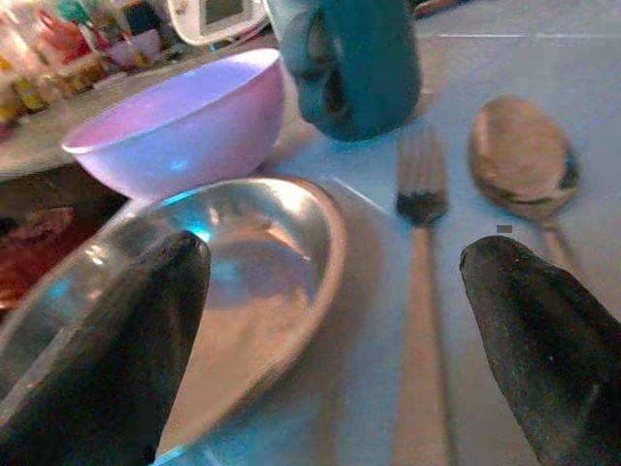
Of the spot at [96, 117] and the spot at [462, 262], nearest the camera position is the spot at [462, 262].
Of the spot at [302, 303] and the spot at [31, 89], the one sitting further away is the spot at [31, 89].
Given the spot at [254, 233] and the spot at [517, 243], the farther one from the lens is the spot at [254, 233].
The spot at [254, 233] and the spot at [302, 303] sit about five centimetres from each other.
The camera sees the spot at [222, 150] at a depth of twenty-two centimetres.
